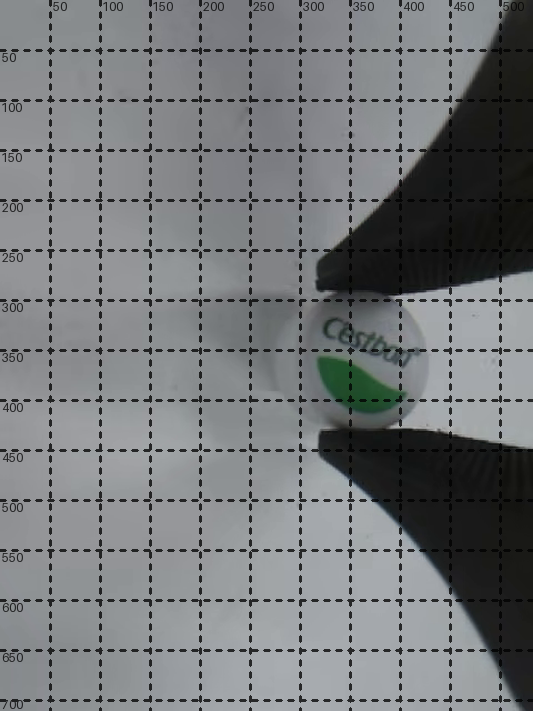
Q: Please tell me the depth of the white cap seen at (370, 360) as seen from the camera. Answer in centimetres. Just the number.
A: 10.8
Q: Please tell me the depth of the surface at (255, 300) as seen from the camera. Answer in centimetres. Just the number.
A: 12.0
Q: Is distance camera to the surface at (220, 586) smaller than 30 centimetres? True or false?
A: True
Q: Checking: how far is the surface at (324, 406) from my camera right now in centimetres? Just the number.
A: 10.8
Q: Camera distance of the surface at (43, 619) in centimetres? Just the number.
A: 10.3
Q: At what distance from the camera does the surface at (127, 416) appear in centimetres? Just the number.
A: 10.9
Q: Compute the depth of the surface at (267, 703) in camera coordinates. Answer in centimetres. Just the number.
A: 11.9
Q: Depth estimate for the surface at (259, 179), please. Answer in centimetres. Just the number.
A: 12.0
